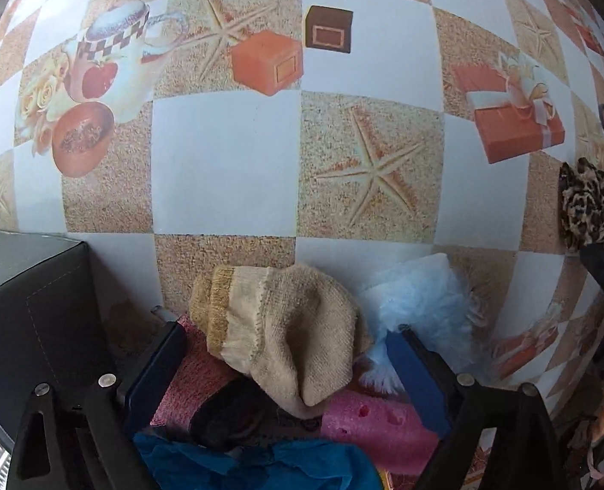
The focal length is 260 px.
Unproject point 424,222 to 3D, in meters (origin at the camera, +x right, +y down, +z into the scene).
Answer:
(0.056, -0.010, 0.110)

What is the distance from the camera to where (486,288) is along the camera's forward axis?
4.80 inches

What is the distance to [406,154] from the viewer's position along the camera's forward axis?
0.10 m

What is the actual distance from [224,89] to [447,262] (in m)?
0.12

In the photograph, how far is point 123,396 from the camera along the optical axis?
0.06 metres

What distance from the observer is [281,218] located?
10.8 cm

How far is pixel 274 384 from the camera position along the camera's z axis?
92 mm

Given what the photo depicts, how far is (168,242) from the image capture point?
0.11m

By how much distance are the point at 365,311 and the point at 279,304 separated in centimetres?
4.1

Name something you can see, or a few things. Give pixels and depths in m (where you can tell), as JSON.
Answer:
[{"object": "checkered tablecloth", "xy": [224, 166], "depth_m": 0.101}, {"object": "dark grey box", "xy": [14, 303]}]

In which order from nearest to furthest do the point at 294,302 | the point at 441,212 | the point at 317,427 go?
the point at 294,302, the point at 441,212, the point at 317,427

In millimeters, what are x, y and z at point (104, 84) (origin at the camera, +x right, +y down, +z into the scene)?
(-96, -81, 84)

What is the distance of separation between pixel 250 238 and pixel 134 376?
2.83 inches

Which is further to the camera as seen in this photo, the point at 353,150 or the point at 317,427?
the point at 317,427

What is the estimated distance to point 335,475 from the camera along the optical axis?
0.07 metres

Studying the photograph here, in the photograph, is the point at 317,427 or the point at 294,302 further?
the point at 317,427

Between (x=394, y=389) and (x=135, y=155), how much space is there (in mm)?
160

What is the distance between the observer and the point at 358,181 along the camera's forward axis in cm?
10.5
